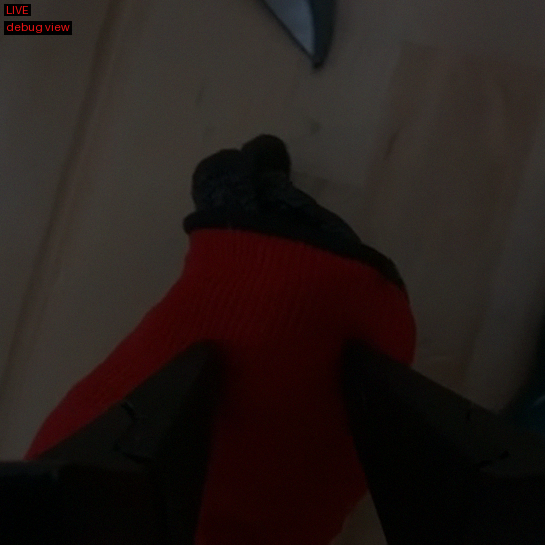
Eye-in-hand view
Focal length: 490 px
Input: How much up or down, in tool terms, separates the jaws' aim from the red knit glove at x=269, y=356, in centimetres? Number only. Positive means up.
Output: 0.5
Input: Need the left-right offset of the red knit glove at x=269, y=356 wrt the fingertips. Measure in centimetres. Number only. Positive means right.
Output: -0.3
